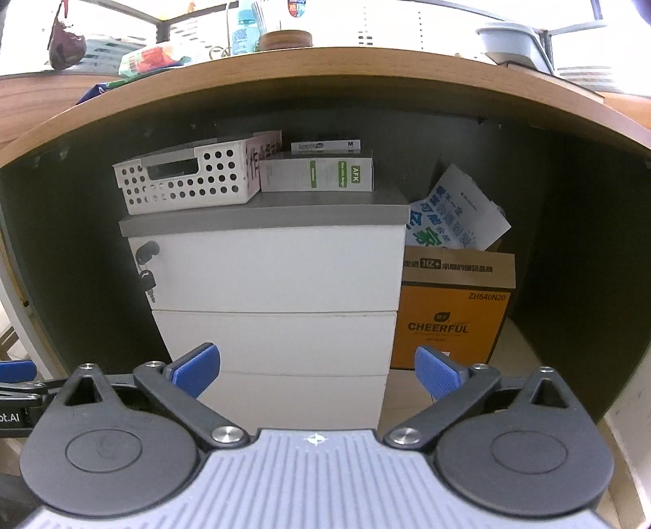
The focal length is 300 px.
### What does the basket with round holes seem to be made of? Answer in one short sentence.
It seems to be made of white plastic.

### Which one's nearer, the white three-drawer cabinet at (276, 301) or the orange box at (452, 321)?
the white three-drawer cabinet

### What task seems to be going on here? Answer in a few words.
Unclear; perhaps approaching the drawers

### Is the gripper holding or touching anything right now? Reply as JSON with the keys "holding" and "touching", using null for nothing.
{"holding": null, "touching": null}

